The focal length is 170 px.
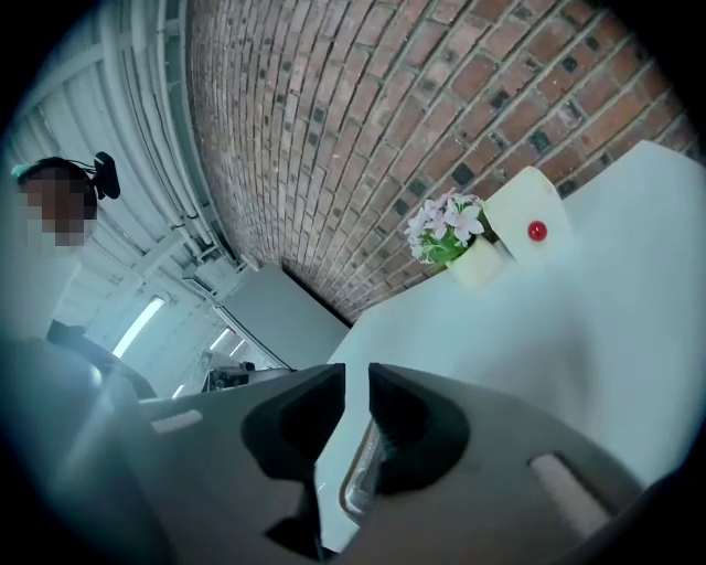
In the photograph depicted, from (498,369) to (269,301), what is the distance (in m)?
1.21

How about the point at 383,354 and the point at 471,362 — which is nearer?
the point at 471,362

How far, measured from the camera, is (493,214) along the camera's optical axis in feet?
0.71

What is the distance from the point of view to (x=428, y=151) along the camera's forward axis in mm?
293

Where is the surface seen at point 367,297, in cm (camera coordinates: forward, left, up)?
(90.4, -8.0, -7.4)

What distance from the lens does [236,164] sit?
687 millimetres

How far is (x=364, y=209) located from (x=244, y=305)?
99.9 centimetres

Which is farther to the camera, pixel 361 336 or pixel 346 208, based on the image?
pixel 361 336

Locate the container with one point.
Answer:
[361,464]

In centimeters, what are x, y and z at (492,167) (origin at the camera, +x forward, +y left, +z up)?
(23.8, -28.4, 23.8)

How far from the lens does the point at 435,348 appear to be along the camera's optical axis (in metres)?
0.30

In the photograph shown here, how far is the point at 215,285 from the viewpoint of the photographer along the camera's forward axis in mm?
2345

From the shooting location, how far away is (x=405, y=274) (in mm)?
614

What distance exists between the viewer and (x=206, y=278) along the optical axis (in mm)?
2053

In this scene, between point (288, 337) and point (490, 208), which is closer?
point (490, 208)

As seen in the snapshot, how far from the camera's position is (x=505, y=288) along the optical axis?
223mm

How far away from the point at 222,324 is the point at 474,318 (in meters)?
5.16

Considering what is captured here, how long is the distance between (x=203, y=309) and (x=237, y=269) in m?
2.30
